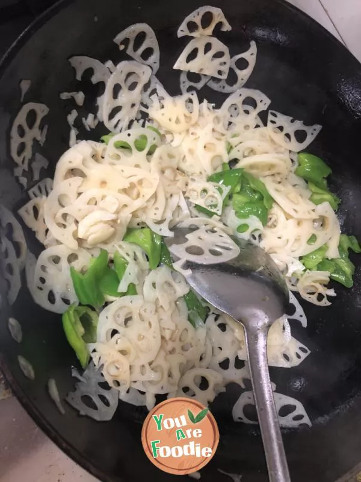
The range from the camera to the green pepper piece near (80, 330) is 502 mm.
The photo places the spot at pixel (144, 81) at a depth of 560 mm.
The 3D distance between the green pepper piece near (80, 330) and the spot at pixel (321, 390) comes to 215 mm.
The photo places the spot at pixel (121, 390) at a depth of 508 mm.
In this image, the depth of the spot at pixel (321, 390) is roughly 556 mm.
